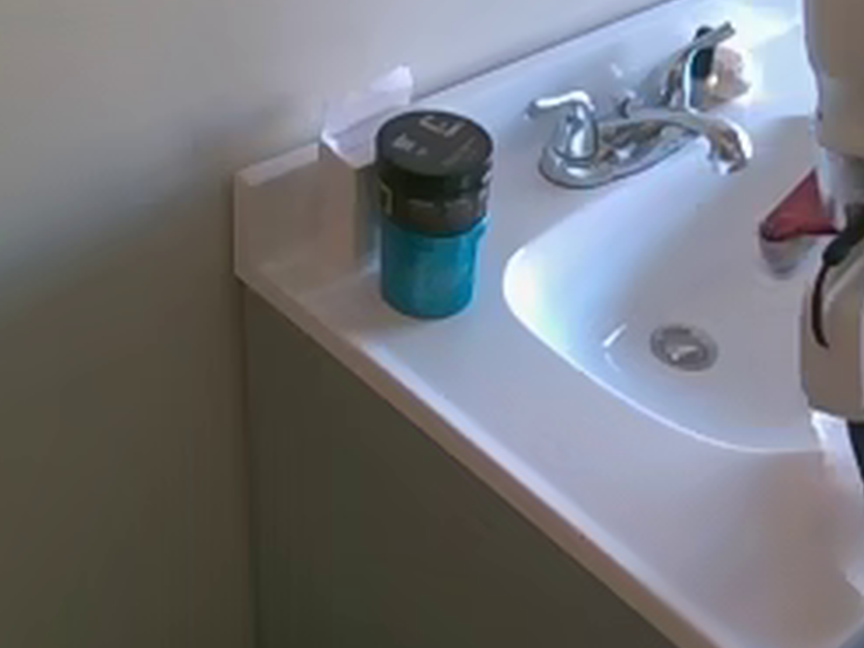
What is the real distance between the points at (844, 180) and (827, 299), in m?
0.07
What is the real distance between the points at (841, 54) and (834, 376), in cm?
15.8
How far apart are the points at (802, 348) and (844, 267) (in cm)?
4.6
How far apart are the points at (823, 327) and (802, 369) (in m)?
0.03
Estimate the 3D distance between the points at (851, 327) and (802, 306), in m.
0.03
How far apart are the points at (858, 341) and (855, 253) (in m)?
0.04
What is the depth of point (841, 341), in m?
0.69
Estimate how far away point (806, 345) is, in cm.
70.1
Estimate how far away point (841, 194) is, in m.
0.71
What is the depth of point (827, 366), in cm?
69.8
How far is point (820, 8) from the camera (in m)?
0.66
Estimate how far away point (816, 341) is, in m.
0.70
